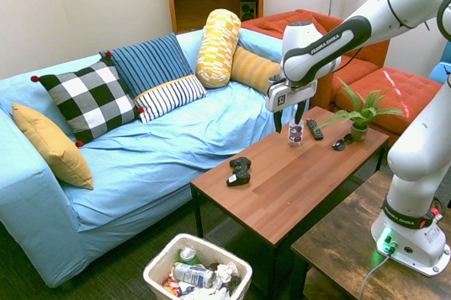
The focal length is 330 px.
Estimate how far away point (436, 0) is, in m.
0.644
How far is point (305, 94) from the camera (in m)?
1.082
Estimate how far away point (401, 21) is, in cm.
70.0
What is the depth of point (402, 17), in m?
0.687
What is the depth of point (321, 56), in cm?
79.8
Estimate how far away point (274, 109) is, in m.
1.018
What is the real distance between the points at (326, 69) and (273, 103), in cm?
19.4
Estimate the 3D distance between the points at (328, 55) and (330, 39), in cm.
3.8
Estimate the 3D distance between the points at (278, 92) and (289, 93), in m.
0.059
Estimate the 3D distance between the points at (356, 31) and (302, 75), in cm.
17.0
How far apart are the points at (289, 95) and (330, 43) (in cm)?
28.3
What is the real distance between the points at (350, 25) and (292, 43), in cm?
22.5
